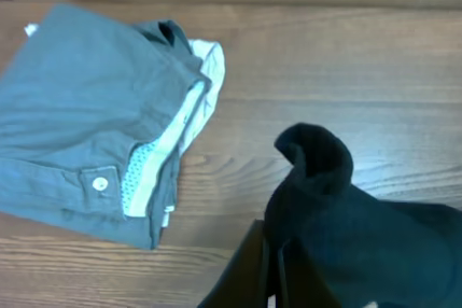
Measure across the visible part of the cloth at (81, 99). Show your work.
True span ≈ 26.6 cm
Edges: (44, 222), (107, 18)
Apparent span = sqrt((107 - 44)^2 + (222 - 18)^2) = 214 px
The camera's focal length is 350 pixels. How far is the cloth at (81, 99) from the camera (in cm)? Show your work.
Distance = focal length * true span / apparent span = 350 * 26.6 / 214 = 43.5 cm
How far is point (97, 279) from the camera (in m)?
0.454
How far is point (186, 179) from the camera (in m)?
0.492
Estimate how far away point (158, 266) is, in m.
0.458
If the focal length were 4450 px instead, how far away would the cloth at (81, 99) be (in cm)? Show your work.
Distance = focal length * true span / apparent span = 4450 * 26.6 / 214 = 553.1 cm
